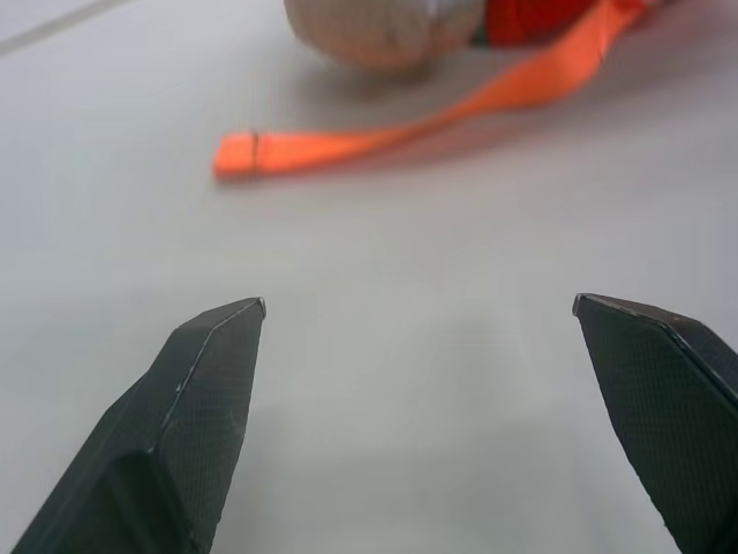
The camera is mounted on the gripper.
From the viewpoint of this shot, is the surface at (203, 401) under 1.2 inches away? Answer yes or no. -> no
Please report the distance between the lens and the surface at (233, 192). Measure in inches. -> 7.0 inches
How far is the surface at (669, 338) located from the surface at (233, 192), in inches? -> 6.0 inches
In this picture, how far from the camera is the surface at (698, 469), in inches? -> 2.5 inches
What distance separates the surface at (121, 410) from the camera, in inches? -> 2.4 inches
